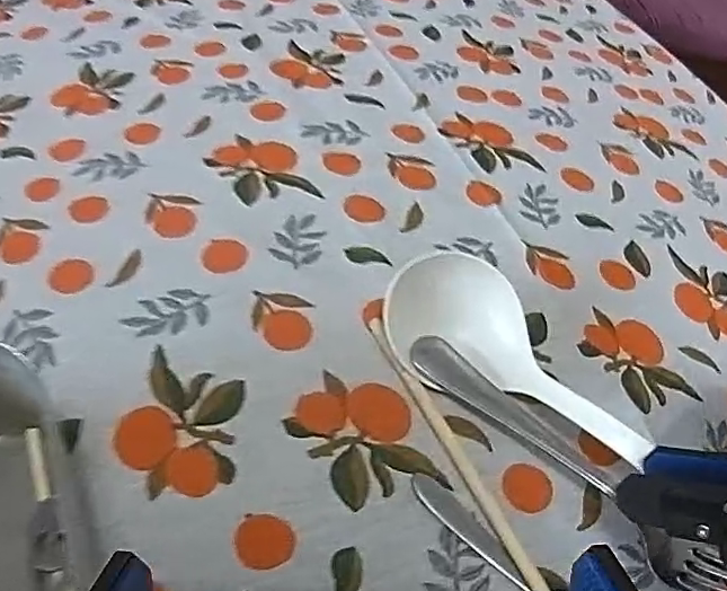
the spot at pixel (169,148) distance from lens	0.365 meters
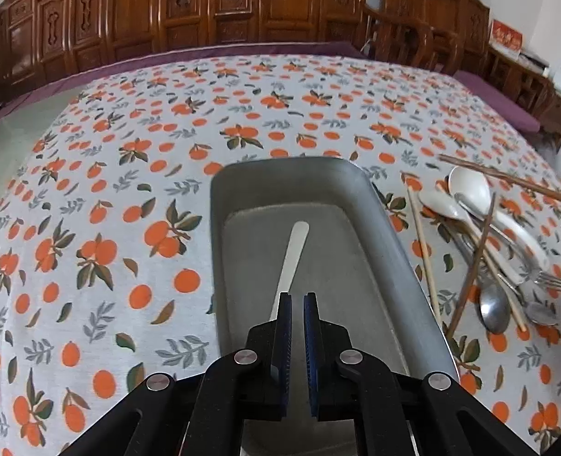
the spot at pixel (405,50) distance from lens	0.754 meters
